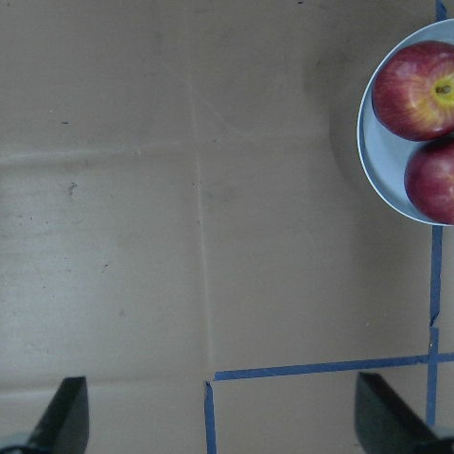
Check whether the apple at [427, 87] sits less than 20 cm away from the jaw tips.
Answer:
Nope.
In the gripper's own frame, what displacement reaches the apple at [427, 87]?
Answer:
Right: 17.1 cm; up: 14.7 cm; forward: 19.3 cm.
